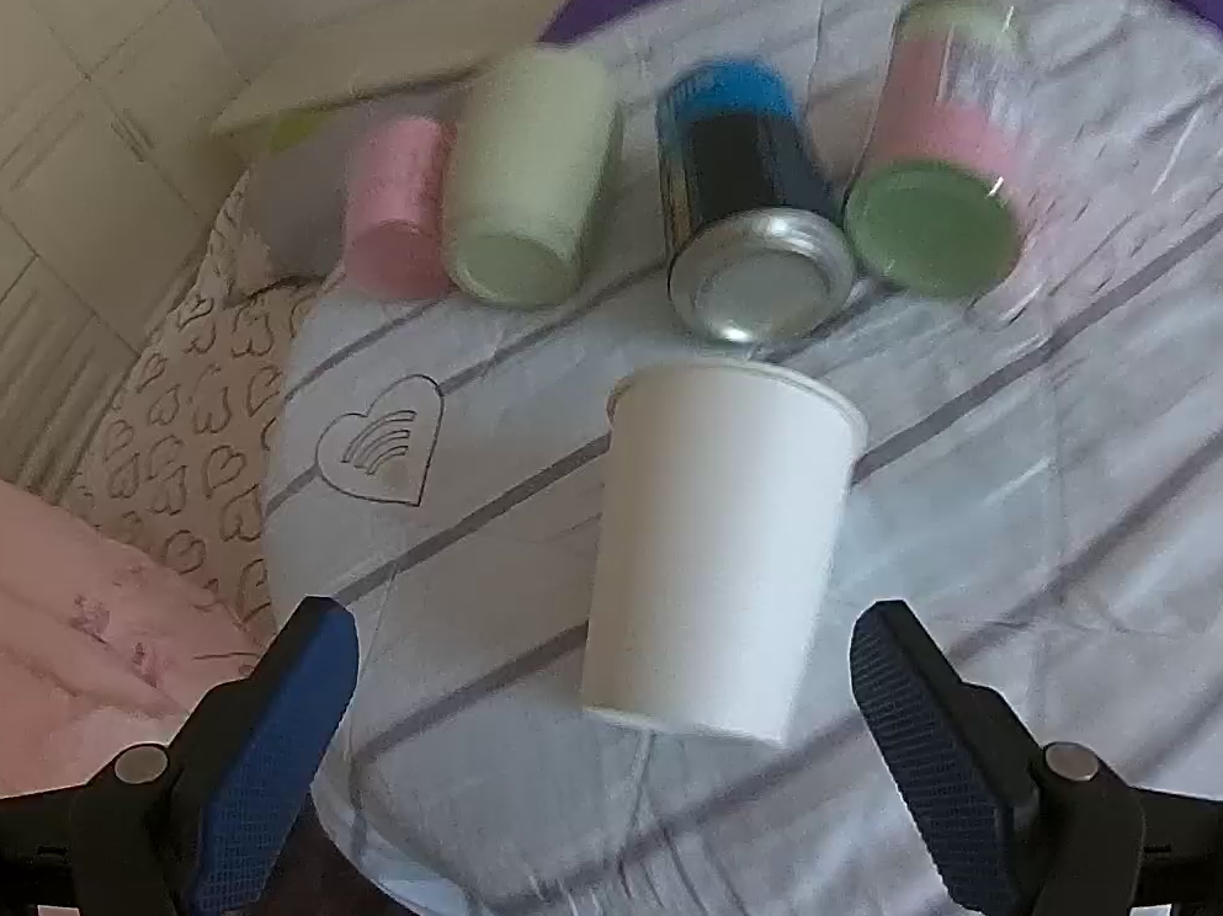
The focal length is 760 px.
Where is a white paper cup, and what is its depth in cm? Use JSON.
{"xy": [727, 461], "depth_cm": 17.9}
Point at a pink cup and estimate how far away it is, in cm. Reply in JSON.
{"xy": [392, 227], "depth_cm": 32.3}
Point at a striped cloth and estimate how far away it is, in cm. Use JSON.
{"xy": [1165, 489], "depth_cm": 18.3}
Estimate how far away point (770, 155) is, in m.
0.25
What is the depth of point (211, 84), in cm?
175.4
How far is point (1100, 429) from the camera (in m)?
0.20
